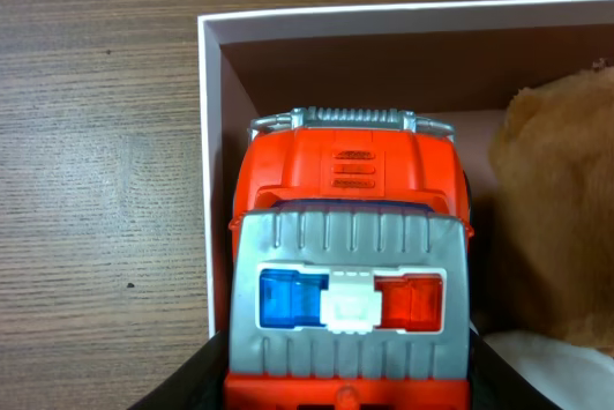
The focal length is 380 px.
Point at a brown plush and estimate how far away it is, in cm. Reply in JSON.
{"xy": [605, 154], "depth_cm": 11.7}
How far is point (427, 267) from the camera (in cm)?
7.1
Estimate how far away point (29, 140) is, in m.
0.18
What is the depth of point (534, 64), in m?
0.14
